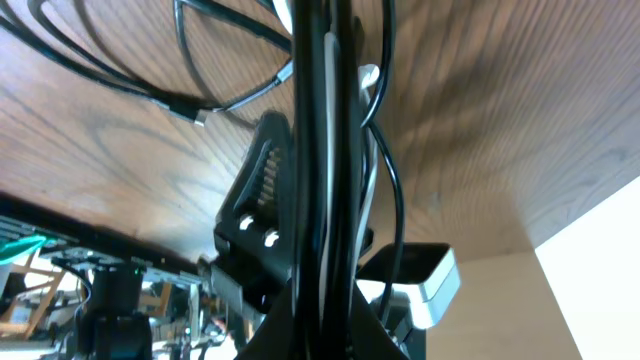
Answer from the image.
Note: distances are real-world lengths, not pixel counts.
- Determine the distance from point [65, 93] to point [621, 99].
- approx. 0.458 m
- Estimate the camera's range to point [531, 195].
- approx. 0.502 m
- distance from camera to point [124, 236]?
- approx. 0.450 m
